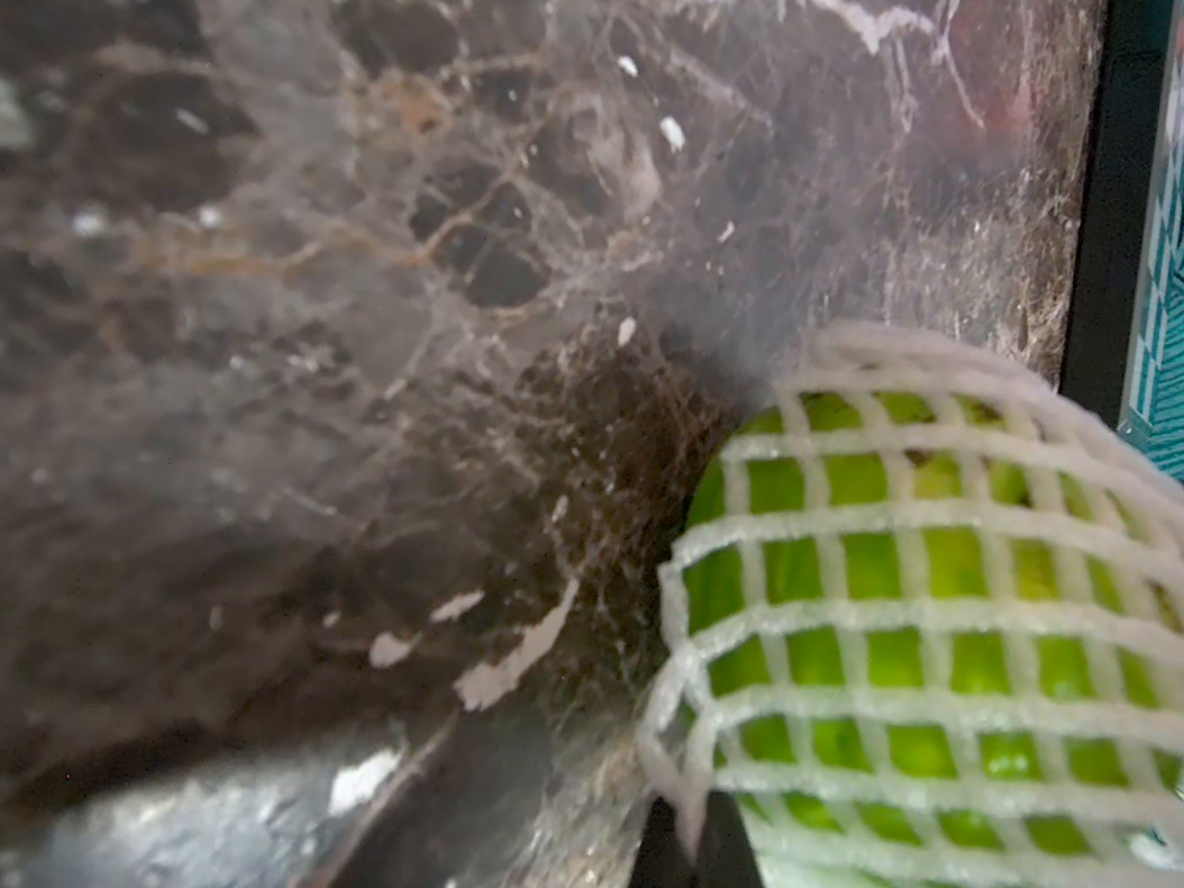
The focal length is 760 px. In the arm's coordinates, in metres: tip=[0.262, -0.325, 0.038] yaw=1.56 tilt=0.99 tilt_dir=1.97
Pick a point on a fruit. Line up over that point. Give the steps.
Fruit: at (937, 640)
Where the gripper would land: (563, 769)
Error right in the picture ≈ 0.013 m
Error up in the picture ≈ 0.026 m
Picture right, in the arm's axes = (cos(yaw), sin(yaw)) = (cos(1.56), sin(1.56)) = (0.011, 1.000)
Picture up, in the arm's axes = (-sin(yaw), cos(yaw)) = (-1.000, 0.011)
Move = error right · picture right + error up · picture up = 0.013 · (0.011, 1.000) + 0.026 · (-1.000, 0.011) = (-0.026, 0.013) m
Goal = tip + move = (0.262, -0.325) + (-0.026, 0.013) = (0.236, -0.312) m
Distance to move = √((-0.026)² + 0.013²) = 0.029 m
Lined up before the move (within 0.02 m)? 0.029 ≥ 0.02, so no
